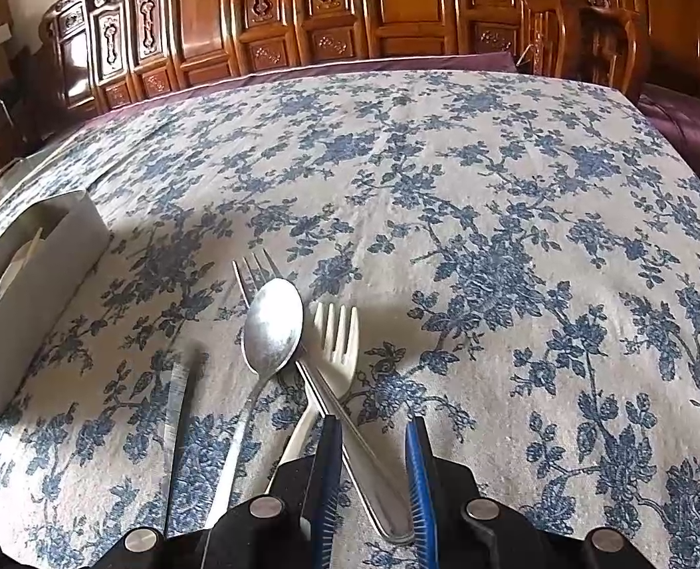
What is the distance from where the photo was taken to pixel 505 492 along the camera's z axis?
0.452 ft

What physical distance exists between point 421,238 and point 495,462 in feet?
0.49

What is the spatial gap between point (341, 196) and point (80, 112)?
70.85 inches

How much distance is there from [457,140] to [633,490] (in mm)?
322

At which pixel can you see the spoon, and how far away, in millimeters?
(273, 334), 201 millimeters

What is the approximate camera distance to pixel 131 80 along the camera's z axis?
4.294ft

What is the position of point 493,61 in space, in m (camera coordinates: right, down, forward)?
(0.366, -0.604, 0.927)

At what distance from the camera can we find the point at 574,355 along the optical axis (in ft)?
0.58

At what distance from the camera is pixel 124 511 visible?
0.15m

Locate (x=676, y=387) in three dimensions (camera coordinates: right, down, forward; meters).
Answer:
(0.163, 0.047, 0.152)

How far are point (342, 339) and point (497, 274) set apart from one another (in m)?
0.10

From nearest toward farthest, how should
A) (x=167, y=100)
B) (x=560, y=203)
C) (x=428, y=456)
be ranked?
(x=428, y=456)
(x=560, y=203)
(x=167, y=100)

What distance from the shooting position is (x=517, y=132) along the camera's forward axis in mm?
363

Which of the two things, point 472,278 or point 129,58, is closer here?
point 472,278

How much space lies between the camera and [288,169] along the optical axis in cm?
35.6

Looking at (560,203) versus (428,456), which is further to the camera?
(560,203)

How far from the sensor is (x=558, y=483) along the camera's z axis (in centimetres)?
13.5

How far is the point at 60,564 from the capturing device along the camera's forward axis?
129mm
